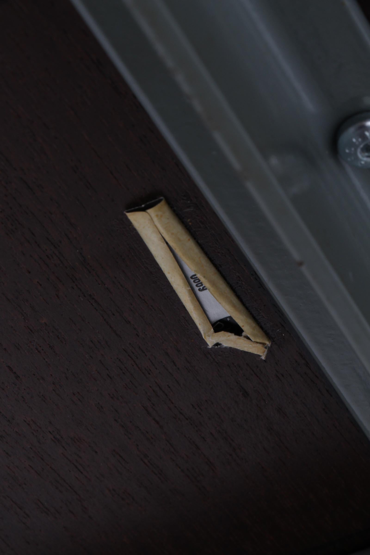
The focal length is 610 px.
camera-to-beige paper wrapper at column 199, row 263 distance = 139 millimetres
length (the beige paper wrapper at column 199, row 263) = 44 millimetres
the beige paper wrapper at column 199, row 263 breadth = 10 millimetres
